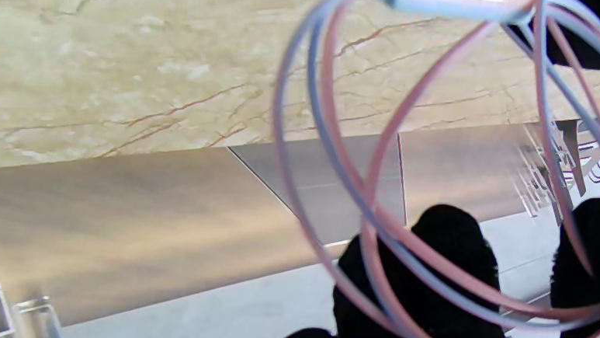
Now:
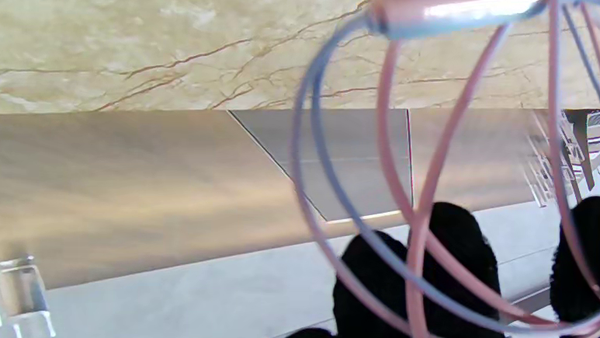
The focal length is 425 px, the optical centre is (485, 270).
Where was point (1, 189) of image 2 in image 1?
[15, 234]
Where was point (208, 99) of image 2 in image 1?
[205, 138]
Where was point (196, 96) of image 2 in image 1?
[194, 137]
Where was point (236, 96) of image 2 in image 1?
[231, 134]
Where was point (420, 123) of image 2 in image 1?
[411, 145]
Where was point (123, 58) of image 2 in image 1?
[124, 110]
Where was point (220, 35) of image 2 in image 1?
[215, 84]
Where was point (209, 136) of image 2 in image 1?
[207, 171]
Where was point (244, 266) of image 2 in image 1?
[245, 294]
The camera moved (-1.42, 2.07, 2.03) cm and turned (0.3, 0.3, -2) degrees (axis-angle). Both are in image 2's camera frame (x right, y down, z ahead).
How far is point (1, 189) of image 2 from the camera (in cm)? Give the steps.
Same point in image 1: (15, 234)
Lens distortion: too large to triangulate
Estimated depth ≈ 31.1 cm
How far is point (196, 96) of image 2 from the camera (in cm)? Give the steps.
Same point in image 1: (194, 137)
Lens distortion: small
Corrected for the turn = (194, 137) rotated by (-0.3, -0.3, 2) degrees = (196, 129)
Shift in y = 129 - 96 = 33 px
Pixels from centre = 129 - 270 = -141 px
Depth = (focal length · move down - pixels from centre · move ahead) / shift = (425 · 2.07 - (-141) · 2.03) / 33 = (879.75 - (-286.23)) / 33 = 1165.98 / 33 = 35.3 cm
